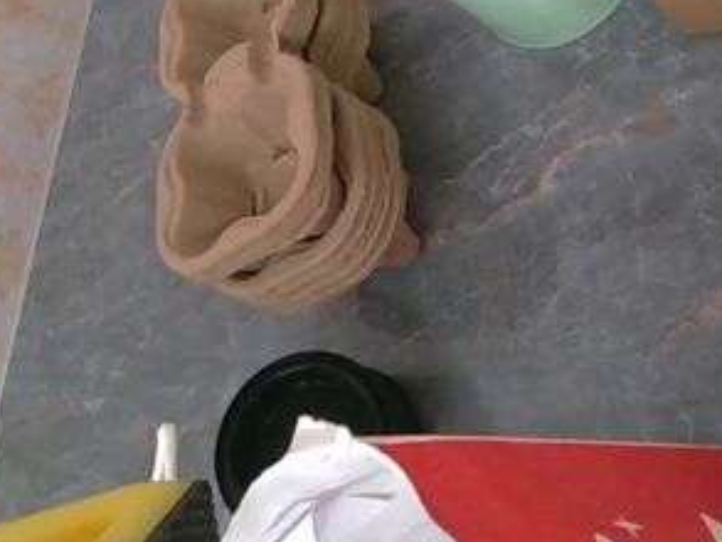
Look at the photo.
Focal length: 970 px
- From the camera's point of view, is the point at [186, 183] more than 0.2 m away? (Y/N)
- Y
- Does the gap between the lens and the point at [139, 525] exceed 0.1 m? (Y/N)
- N
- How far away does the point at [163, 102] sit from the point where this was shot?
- approx. 0.709 m
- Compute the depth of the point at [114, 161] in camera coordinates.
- approx. 0.734 m
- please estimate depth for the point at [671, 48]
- approx. 0.451 m
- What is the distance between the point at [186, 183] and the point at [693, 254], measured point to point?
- approx. 0.252 m
